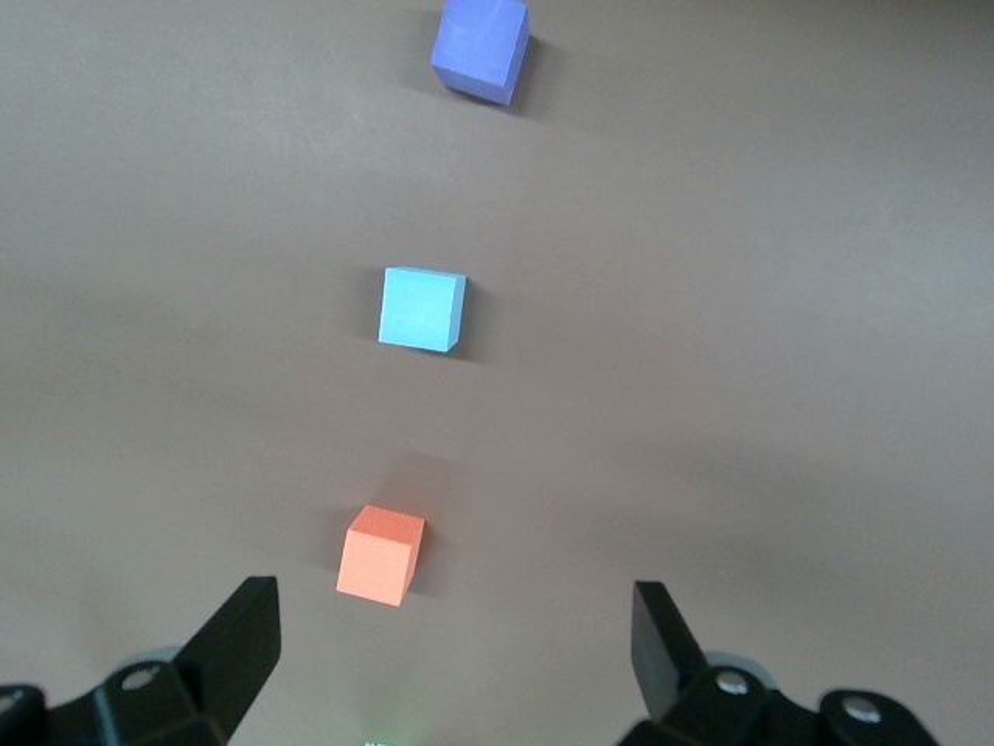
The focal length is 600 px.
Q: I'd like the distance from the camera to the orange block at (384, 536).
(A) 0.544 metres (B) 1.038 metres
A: (A) 0.544 metres
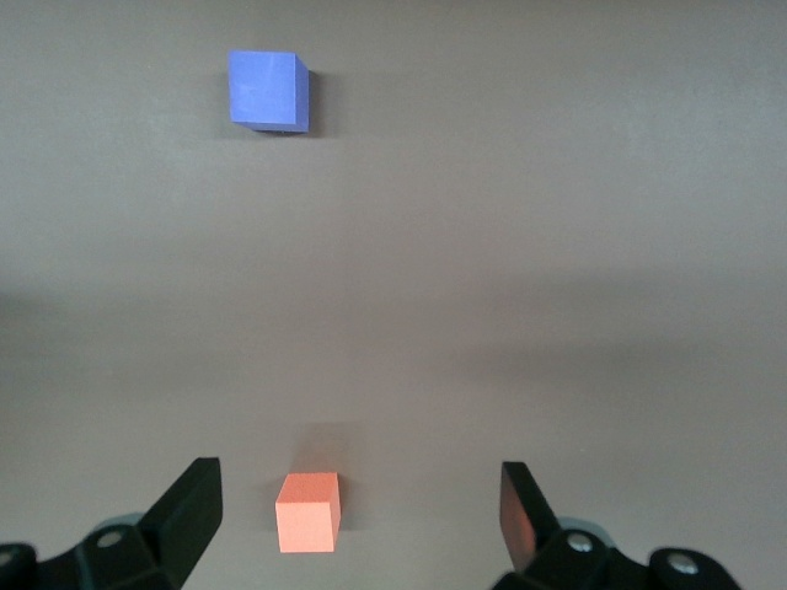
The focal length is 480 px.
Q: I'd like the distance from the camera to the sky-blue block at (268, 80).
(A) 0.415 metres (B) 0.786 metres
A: (A) 0.415 metres
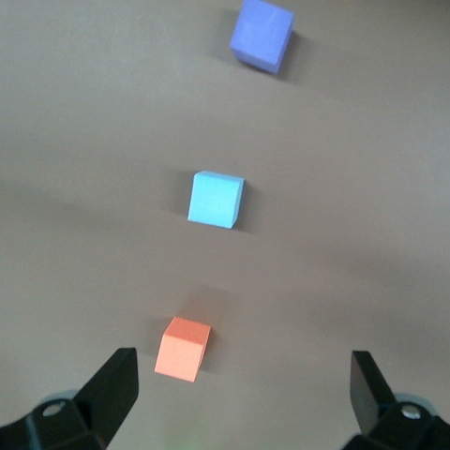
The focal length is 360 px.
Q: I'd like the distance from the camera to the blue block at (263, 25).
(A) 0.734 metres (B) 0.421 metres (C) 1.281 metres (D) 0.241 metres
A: (B) 0.421 metres
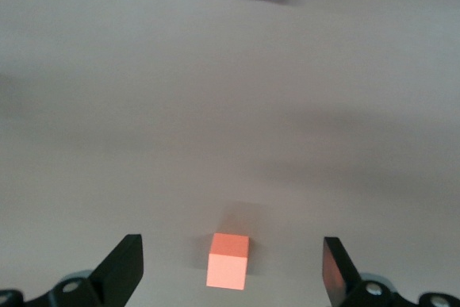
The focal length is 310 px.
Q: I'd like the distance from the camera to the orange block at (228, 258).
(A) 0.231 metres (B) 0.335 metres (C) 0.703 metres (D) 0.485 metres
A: (D) 0.485 metres
